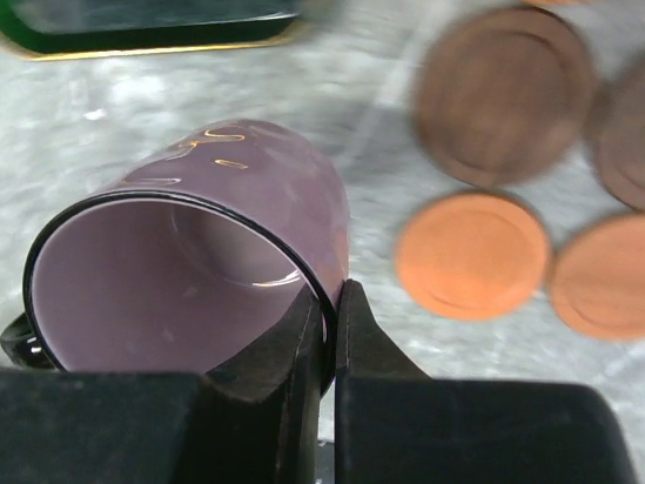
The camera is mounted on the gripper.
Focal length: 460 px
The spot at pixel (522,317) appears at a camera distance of 11.5 in.
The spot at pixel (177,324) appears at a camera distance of 7.0 in.
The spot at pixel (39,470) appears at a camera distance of 1.2 in.
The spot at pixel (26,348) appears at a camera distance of 6.4 in.
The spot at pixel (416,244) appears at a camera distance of 10.8 in.
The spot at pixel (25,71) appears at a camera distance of 10.8 in.
